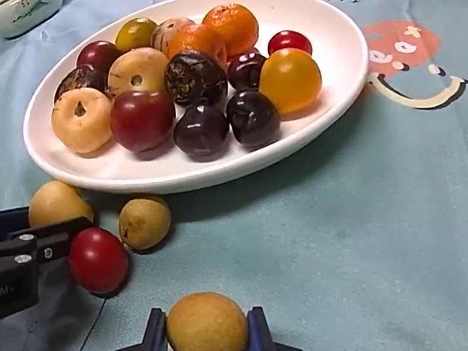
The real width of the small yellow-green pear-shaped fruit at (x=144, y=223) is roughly 0.028 m.
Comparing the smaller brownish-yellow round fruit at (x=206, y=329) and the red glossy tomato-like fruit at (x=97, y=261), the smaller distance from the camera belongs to the smaller brownish-yellow round fruit.
